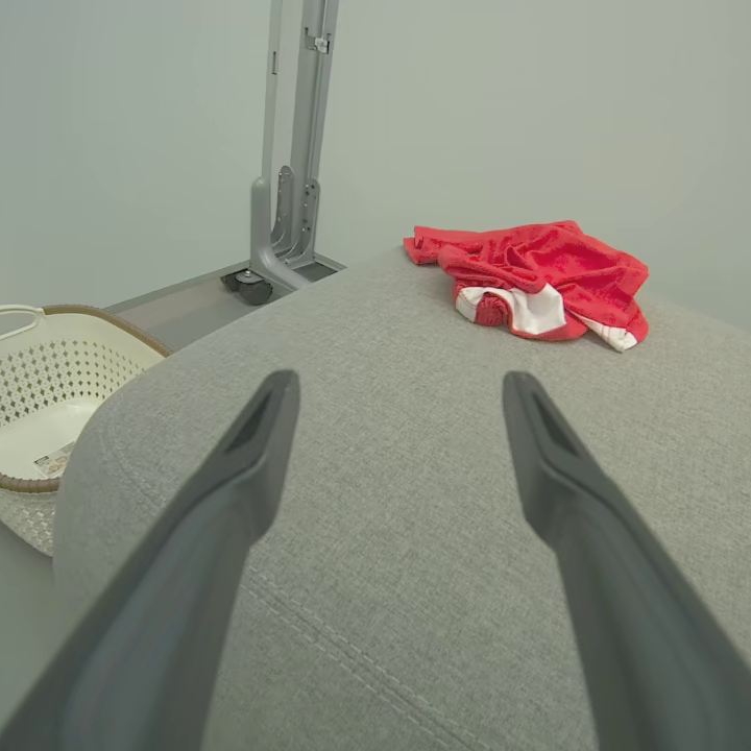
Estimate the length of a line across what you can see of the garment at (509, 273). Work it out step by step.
Real span ≈ 19.6 cm
Edges: (412, 260), (637, 292)
Span in pixels = √((637 − 412)² + (292 − 260)²) = 227 px
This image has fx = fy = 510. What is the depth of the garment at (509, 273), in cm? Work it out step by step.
Depth = focal length × real span / span in pixels = 510 × 19.6 / 227 = 44.0 cm
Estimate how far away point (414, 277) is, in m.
0.456
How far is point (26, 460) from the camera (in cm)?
59.9
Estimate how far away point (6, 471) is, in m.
0.583
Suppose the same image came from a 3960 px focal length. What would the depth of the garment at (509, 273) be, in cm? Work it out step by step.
Depth = focal length × real span / span in pixels = 3960 × 19.6 / 227 = 341.9 cm
